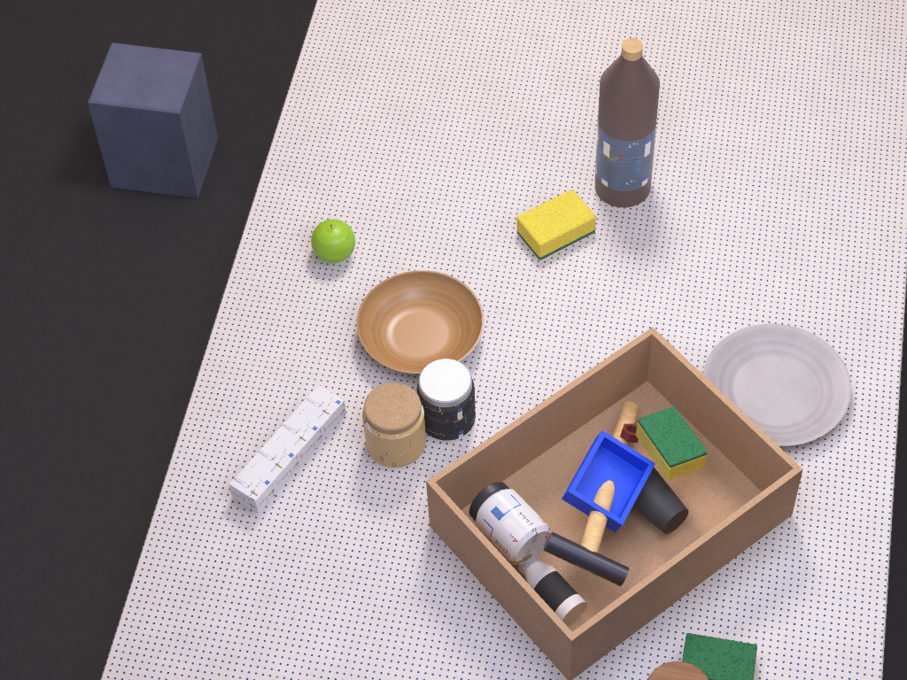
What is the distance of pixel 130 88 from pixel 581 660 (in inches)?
71.13

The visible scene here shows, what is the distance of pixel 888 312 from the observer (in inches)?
109.84

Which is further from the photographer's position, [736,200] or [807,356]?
[736,200]

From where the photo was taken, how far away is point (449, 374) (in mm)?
2628

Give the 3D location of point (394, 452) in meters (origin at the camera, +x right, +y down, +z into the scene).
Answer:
(-0.082, 0.157, 2.621)

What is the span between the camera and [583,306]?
2.813 meters

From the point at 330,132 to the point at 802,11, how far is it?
820 millimetres

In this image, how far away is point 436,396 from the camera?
102.66 inches

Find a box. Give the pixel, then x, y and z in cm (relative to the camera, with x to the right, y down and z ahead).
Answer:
[288, 449], at (-23.1, 15.3, 263.8)

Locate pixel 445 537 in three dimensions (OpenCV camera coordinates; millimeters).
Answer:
(-11, 270, 2573)

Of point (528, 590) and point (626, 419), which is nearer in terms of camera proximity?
point (528, 590)

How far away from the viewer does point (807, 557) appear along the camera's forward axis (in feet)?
8.394

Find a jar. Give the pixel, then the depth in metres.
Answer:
(394, 425), 2.582 metres

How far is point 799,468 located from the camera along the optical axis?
2500 mm

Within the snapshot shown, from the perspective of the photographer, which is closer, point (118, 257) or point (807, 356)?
point (807, 356)

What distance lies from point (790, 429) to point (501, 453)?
0.421 meters

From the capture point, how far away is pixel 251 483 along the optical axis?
8.554 feet

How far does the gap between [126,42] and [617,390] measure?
6.405ft

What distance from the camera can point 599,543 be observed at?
245.5 cm
